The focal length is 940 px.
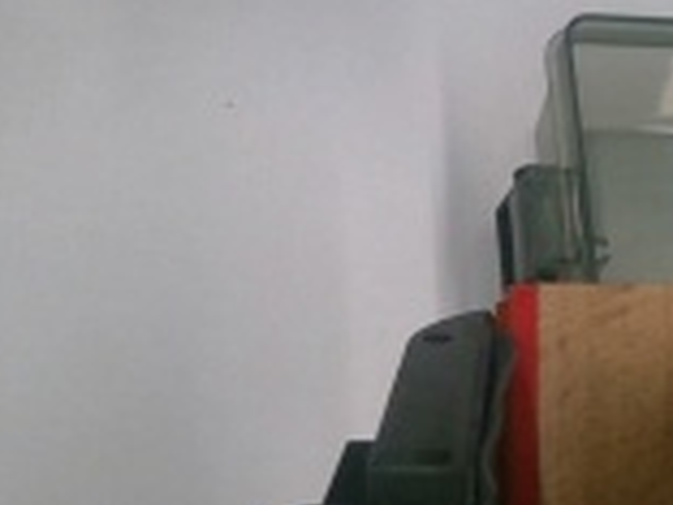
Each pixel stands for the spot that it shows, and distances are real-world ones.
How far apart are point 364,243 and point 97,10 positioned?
0.266 ft

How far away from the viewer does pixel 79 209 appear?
214 mm

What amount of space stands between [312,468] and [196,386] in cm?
2.9

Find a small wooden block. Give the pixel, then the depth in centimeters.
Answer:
[623,446], 8.1 centimeters

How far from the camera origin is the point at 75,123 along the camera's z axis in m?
0.221

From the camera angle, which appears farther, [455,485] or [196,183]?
[196,183]

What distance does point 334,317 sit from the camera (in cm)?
20.5

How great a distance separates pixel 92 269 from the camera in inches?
8.23

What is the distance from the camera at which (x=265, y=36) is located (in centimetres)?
22.9

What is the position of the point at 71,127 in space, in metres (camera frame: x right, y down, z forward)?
(-0.055, -0.026, 0.221)

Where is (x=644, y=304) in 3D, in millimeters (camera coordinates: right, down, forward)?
(28, 5, 82)

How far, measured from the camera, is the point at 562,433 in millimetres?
82

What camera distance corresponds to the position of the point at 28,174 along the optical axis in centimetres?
21.7

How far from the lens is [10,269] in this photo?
20.9 centimetres

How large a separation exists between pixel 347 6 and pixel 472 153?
47mm

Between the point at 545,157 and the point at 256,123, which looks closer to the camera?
the point at 545,157

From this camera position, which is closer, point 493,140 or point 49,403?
point 49,403
